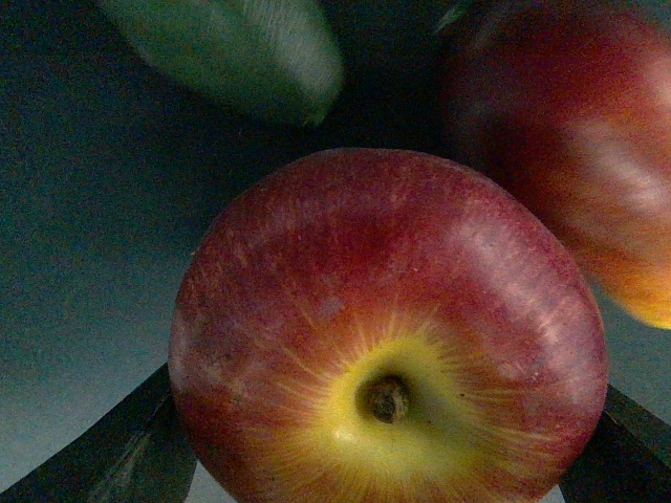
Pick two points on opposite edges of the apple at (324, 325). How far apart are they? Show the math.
True span ≈ 7.0 cm
Opposite edges: (173, 325), (601, 325)
Span in pixels = 601 - 173 = 428 px
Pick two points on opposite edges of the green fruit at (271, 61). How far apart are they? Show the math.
True span ≈ 5.9 cm
Opposite edges: (146, 61), (340, 61)
Span in pixels = 340 - 146 = 194 px
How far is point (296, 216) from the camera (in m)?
0.062
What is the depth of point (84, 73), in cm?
14.3
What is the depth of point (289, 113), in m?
0.126
